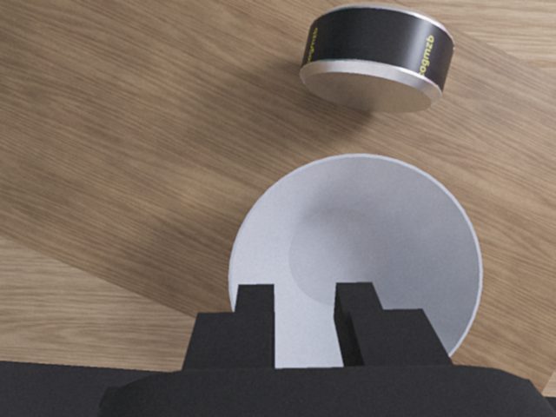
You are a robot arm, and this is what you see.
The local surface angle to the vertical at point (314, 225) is 90 degrees.
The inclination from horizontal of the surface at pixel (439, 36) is 32 degrees.
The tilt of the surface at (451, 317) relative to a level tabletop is 58 degrees.
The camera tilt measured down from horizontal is 84 degrees.
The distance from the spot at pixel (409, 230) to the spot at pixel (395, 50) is 118 millimetres.
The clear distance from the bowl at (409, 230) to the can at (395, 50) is 36 millimetres.
